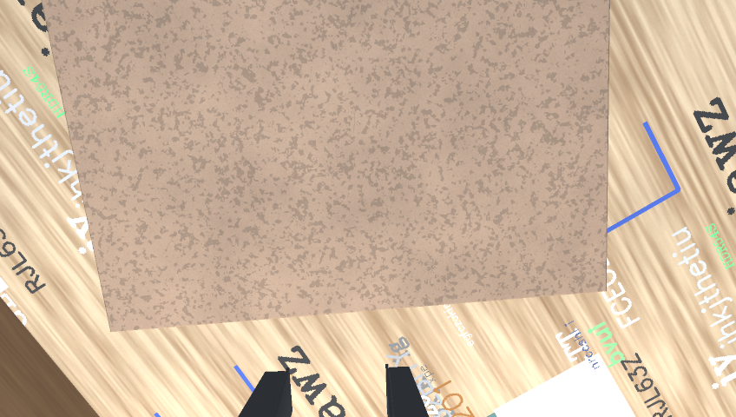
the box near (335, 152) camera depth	0.234 metres
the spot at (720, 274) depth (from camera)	0.280 metres
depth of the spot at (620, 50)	0.255 metres
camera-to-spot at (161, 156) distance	0.234 metres
